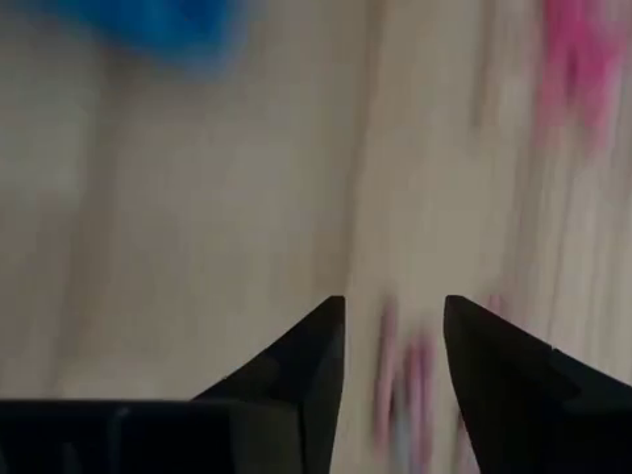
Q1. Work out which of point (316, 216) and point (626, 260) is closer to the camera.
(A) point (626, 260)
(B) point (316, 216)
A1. B

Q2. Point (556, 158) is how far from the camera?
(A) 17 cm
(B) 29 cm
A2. B

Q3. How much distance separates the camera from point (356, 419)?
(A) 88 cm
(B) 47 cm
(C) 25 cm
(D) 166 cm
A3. C

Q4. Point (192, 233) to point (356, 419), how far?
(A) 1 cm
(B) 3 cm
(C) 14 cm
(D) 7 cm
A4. C

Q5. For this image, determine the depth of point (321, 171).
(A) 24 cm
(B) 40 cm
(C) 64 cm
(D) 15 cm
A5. A

